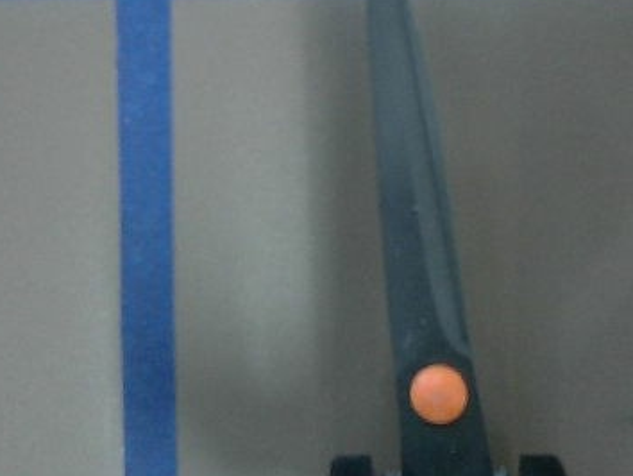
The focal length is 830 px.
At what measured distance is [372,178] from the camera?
15.7 cm

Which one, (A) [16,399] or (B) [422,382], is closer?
(B) [422,382]

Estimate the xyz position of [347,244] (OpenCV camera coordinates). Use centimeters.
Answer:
(0.6, 0.1, 15.9)

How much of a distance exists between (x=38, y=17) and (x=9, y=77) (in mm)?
13

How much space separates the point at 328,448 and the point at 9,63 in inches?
3.79

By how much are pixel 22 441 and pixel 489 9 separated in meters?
0.123

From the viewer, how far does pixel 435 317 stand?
0.145 m

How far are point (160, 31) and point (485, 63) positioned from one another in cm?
6.2

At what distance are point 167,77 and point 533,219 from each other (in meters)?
0.075

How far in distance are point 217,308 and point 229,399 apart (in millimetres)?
18

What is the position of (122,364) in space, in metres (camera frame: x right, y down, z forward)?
(-0.037, 0.024, 0.166)

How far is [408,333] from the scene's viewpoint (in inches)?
5.78

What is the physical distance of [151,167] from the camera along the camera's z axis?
0.531 feet

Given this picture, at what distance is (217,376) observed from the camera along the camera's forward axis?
164 mm

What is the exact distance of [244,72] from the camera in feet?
0.520

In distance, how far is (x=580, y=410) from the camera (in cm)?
15.7

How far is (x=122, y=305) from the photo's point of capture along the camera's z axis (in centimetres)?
16.5

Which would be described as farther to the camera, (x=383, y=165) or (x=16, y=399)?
(x=16, y=399)

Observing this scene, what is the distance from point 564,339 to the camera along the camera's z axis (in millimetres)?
156

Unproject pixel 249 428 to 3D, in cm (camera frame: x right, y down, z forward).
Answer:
(-1.3, 3.7, 16.4)
